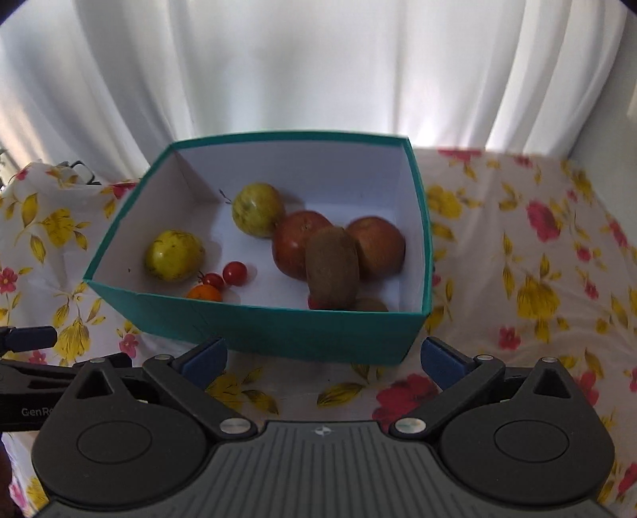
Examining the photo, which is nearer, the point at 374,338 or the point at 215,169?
the point at 374,338

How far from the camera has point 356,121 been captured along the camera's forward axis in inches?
16.86

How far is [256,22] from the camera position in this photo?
274 mm

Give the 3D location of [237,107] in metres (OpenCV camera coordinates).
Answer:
(-0.128, -0.238, 0.383)

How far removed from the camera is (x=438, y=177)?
0.41 metres

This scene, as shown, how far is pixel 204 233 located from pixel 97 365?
32.2 cm

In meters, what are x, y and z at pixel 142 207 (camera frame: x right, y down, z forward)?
(-0.204, -0.068, 0.285)

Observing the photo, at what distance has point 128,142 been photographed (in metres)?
0.43

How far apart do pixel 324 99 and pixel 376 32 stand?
0.13 m

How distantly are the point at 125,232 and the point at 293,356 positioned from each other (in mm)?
215

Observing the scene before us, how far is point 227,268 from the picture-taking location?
311mm

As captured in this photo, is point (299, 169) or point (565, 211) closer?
point (299, 169)

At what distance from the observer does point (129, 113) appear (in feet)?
1.10

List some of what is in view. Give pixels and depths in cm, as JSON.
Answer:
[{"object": "teal box", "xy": [278, 322], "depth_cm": 19.8}]

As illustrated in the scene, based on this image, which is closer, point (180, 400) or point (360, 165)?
point (180, 400)

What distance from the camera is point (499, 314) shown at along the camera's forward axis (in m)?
0.28

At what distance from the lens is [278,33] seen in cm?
29.2

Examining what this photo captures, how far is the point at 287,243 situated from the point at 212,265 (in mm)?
110
